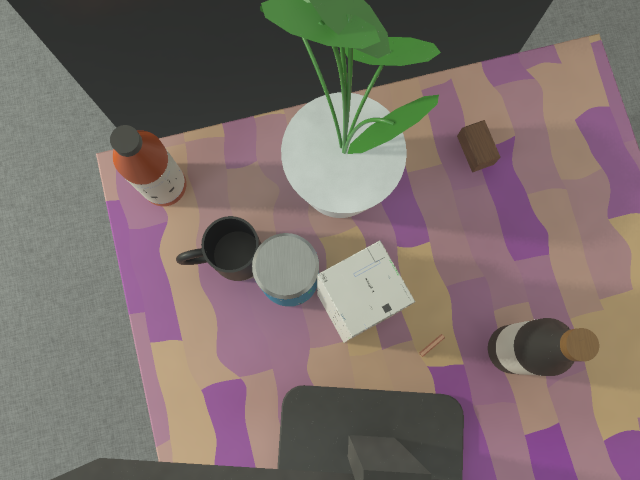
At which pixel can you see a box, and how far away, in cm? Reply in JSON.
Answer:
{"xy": [362, 291], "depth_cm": 65.5}

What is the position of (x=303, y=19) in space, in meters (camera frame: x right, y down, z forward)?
(-0.013, -0.170, 0.529)

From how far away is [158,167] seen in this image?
753mm

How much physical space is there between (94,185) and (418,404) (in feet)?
3.948

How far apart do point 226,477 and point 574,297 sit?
1.598 feet

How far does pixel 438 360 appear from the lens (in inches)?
33.36

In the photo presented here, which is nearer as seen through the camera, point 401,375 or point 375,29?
point 375,29

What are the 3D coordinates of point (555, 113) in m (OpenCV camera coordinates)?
(0.309, -0.166, 0.904)

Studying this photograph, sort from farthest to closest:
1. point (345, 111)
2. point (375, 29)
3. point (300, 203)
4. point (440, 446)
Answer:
point (300, 203) → point (440, 446) → point (345, 111) → point (375, 29)

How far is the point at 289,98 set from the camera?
117.4 centimetres

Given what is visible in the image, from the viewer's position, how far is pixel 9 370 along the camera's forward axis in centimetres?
167.1

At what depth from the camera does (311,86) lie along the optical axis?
45.15 inches

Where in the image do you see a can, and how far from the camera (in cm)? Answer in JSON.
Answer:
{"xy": [286, 269], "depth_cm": 75.6}

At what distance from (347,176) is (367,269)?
14.1 cm

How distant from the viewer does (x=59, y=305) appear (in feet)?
5.574

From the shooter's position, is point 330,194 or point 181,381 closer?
point 330,194

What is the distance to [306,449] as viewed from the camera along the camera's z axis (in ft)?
2.687

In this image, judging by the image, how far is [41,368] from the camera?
167.2 cm

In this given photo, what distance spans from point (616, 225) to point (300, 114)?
1.417 feet
